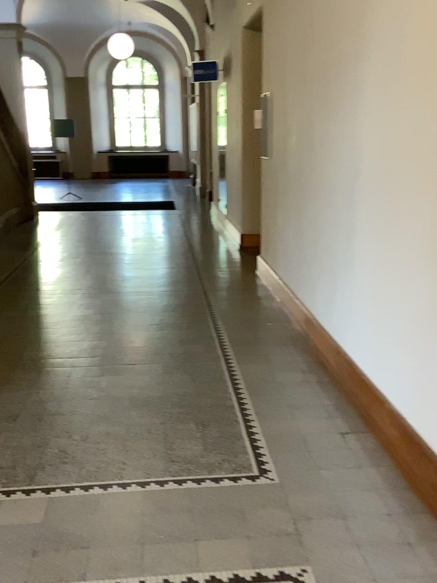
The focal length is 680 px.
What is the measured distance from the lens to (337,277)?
4.20m

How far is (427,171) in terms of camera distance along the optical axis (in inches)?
111

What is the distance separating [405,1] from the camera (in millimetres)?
3046

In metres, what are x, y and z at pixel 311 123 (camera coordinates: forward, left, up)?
(4.83, -0.65, 1.17)

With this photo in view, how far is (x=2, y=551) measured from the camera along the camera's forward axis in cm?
251

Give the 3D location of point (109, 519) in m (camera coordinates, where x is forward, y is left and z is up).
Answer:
(2.71, 0.44, -0.92)

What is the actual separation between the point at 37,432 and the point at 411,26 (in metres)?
2.61

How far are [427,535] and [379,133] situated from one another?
190 centimetres

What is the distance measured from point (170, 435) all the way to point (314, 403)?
89cm

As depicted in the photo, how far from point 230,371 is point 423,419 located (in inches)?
67.6

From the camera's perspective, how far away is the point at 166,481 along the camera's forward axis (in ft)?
9.87

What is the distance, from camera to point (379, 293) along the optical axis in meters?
3.43

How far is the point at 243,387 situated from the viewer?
162 inches

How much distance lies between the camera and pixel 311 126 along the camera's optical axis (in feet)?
15.8

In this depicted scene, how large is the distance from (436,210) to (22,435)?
228cm

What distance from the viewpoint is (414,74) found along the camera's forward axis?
9.70 feet

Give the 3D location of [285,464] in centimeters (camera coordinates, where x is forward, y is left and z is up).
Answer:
(315, -31, -81)

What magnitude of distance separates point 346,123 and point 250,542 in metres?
2.44
